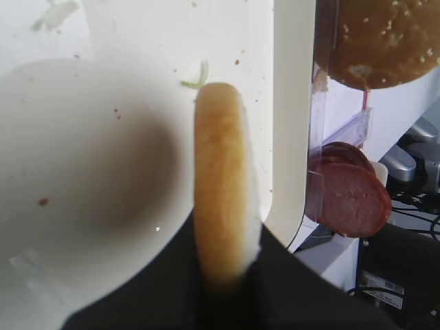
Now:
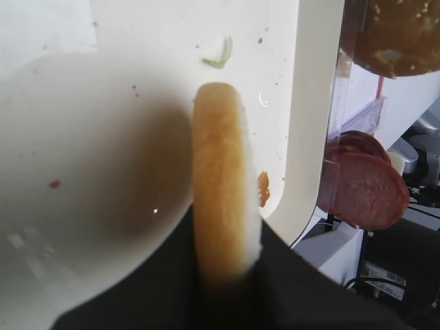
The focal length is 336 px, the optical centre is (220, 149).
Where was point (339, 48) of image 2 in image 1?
[315, 64]
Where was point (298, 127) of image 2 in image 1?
[281, 140]
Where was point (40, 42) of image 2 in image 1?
[27, 75]
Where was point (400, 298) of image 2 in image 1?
[399, 307]
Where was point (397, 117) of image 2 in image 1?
[387, 127]
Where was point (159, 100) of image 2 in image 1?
[141, 120]
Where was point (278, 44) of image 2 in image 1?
[255, 64]
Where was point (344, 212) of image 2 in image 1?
[332, 221]
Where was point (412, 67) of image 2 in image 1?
[383, 80]
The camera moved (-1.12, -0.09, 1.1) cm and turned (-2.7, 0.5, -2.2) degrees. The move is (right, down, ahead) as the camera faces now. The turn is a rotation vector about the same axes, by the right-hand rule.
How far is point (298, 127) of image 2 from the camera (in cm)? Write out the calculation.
Same point in image 1: (281, 140)
Lens distortion: small
Corrected for the turn = (281, 140) rotated by (2.7, -0.5, 2.2) degrees = (279, 126)
Parallax in x = 279 - 298 = -19 px
Pixels from centre = 279 - 220 = 59 px
Depth = (focal length × move right - pixels from centre × move ahead) / parallax = (336 × (-1.12) - 59 × 1.1) / (-19) = (-376.32 - 64.9) / (-19) = -441.22 / (-19) = 23.2 cm
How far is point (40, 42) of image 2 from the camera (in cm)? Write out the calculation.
Same point in image 1: (27, 75)
Lens distortion: small
Corrected for the turn = (27, 75) rotated by (2.7, -0.5, 2.2) degrees = (24, 50)
Parallax in x = 24 - 40 = -16 px
Pixels from centre = 24 - 220 = -196 px
Depth = (focal length × move right - pixels from centre × move ahead) / parallax = (336 × (-1.12) - (-196) × 1.1) / (-16) = (-376.32 - (-215.6)) / (-16) = -160.72 / (-16) = 10.0 cm
